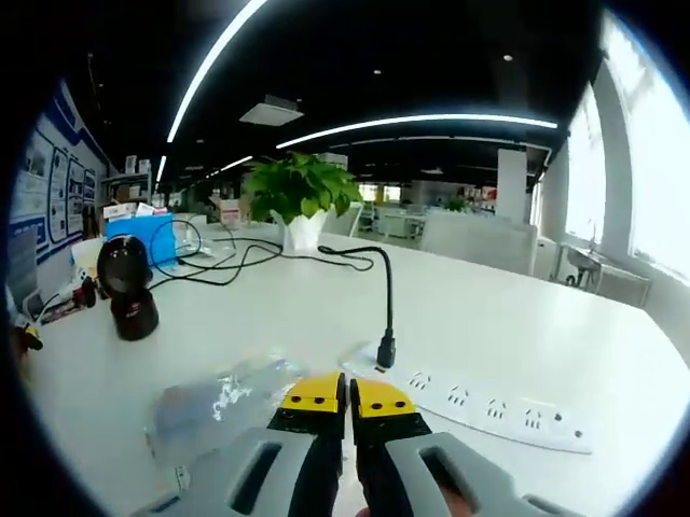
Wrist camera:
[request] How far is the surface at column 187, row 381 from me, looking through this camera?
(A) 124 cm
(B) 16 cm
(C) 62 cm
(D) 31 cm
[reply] (B) 16 cm
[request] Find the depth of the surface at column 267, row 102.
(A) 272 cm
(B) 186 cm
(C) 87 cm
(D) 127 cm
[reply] (A) 272 cm
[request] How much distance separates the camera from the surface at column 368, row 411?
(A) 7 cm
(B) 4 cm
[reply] (A) 7 cm
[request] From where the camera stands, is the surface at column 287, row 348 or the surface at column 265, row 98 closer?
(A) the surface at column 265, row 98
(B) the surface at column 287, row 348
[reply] (B) the surface at column 287, row 348
